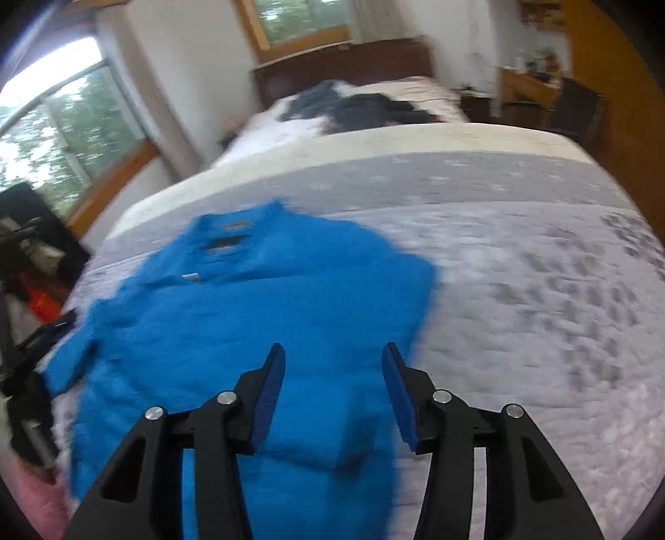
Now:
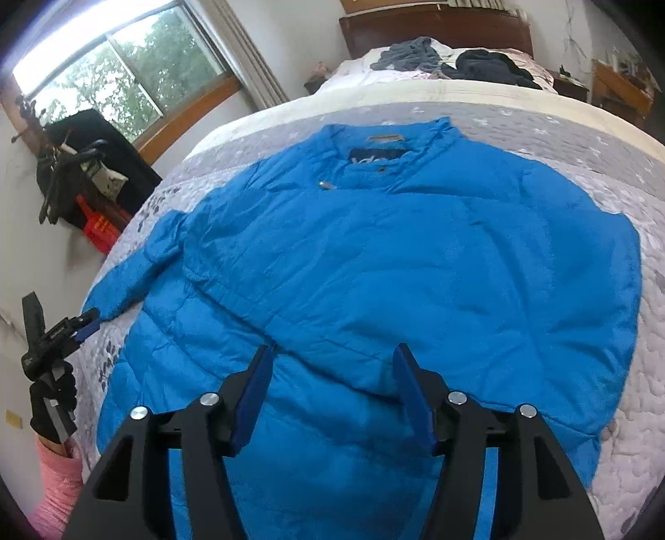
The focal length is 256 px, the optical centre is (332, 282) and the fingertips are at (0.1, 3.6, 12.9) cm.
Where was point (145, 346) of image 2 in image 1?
[94, 411]
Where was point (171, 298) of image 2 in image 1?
[103, 374]
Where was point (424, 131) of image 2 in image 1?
[262, 214]
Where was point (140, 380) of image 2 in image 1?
[98, 438]
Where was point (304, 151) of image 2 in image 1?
[184, 243]
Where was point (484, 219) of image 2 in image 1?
[300, 292]
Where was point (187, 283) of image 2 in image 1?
[110, 362]
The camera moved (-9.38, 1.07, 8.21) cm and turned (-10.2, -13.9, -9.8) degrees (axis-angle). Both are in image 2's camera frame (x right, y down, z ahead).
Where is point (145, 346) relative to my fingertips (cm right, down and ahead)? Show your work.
In image 1: (94, 411)
Lens distortion: too large to triangulate
Estimated depth ~ 21.8 cm
Right of the camera ~ -20.5 cm
Down from the camera ~ 7.0 cm
Offset = (right, down, depth) - fingertips = (-20.5, 7.0, 21.8) - (0.1, 3.6, 12.9) = (-20.6, 3.4, 8.9) cm
Between the fingers? no
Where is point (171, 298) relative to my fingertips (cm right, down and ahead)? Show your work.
In image 1: (103, 374)
Lens distortion: too large to triangulate
Estimated depth ~ 24.2 cm
Right of the camera ~ -17.8 cm
Down from the camera ~ 1.8 cm
Offset = (right, down, depth) - fingertips = (-17.8, 1.8, 24.2) - (0.1, 3.6, 12.9) = (-17.9, -1.8, 11.3) cm
Between the fingers? no
